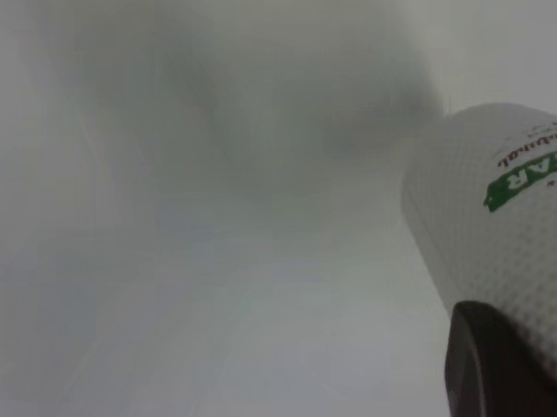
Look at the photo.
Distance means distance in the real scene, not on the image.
How much is the distance from the spot at pixel (194, 354) to the spot at pixel (329, 10)?
18.1cm
Could you tell me how far apart the spot at pixel (429, 299) and the spot at pixel (127, 214) really are?
16.4cm
Could you estimate how far the spot at pixel (92, 392) is from the camera?
28.0cm
What distance separates the spot at pixel (329, 10) from the camera?
26.6cm
Quick one: depth of the spot at pixel (207, 345)?
28.6cm
